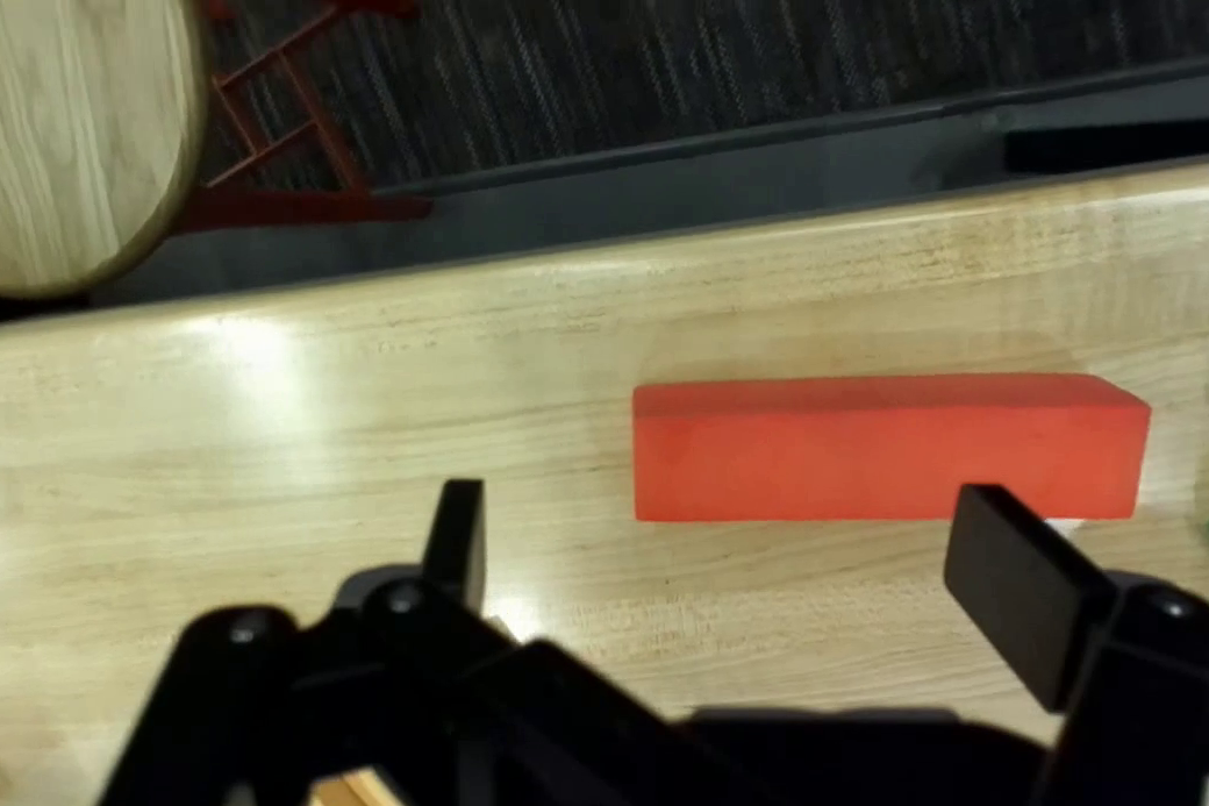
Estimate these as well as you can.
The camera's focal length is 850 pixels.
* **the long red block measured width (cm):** 4.8
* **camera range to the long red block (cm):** 26.3
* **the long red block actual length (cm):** 15.0
